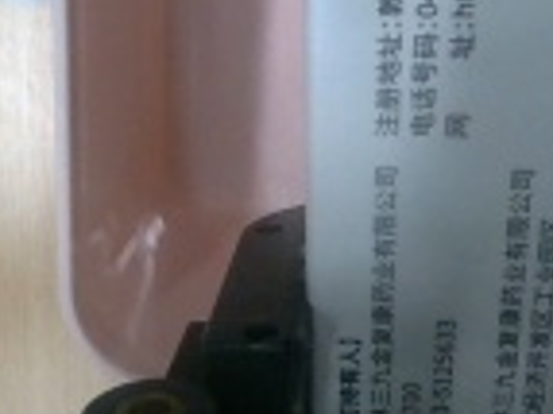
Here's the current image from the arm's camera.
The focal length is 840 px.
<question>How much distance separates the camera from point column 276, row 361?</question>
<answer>7.3 centimetres</answer>
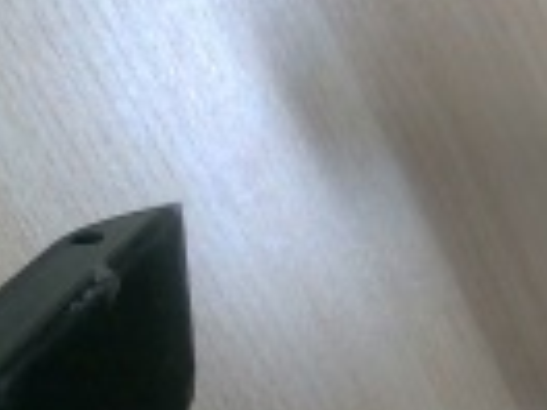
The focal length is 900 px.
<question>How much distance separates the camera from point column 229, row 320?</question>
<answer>16.0 centimetres</answer>
